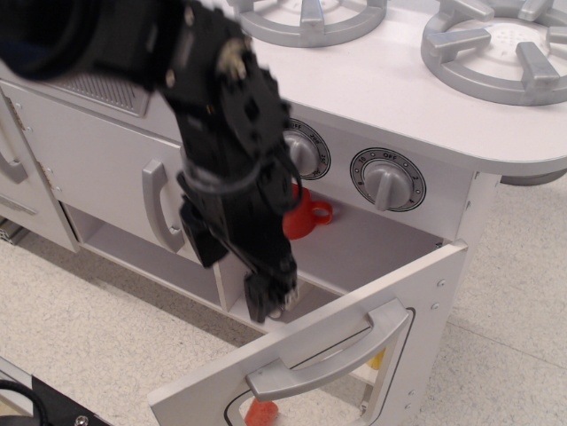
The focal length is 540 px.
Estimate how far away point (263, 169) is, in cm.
25.3
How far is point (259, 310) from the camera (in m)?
0.305
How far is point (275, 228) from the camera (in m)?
0.298
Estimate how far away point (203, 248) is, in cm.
34.5
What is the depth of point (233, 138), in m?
0.235
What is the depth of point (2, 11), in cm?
13.2
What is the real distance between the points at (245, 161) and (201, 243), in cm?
10.3
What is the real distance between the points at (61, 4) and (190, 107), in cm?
10.2
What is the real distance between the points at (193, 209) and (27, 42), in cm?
19.1
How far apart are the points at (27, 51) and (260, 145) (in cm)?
11.5
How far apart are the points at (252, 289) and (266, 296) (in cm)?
0.8
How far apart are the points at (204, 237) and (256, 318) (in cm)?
6.0
